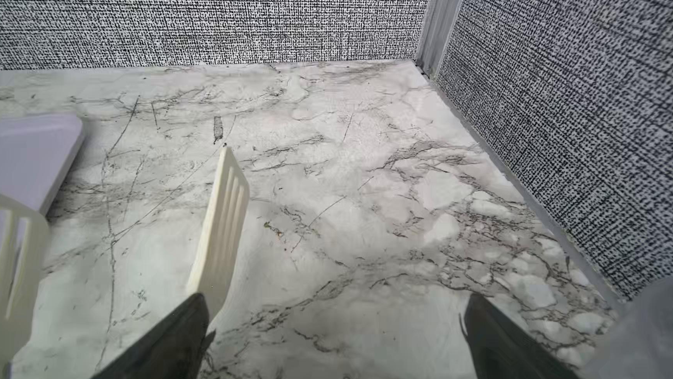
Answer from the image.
**Advance the TCP 40 centimeters along its approach direction: would it remain short of the lilac tray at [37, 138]? Reply YES or NO.**
NO

**The lilac tray sideways from the fingers: how far? Round it.**
Something like 30 centimeters to the left.

